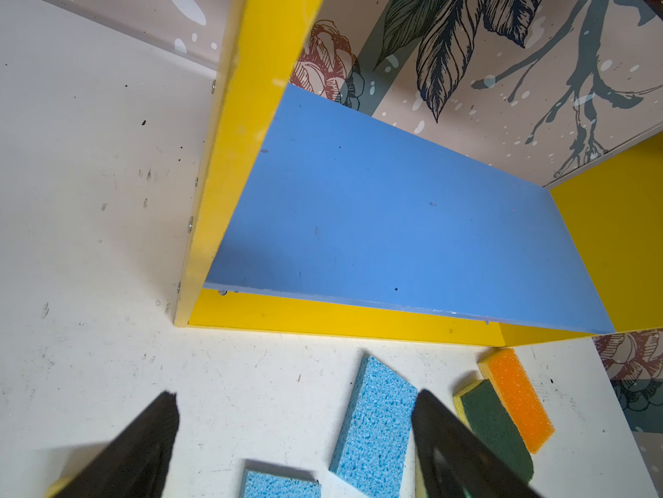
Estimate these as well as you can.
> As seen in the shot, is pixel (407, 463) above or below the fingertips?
below
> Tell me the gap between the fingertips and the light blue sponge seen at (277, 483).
0.222 meters
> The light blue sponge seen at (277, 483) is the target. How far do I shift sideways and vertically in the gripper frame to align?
left 0.013 meters, then down 0.209 meters
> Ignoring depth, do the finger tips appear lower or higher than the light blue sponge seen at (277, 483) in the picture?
higher
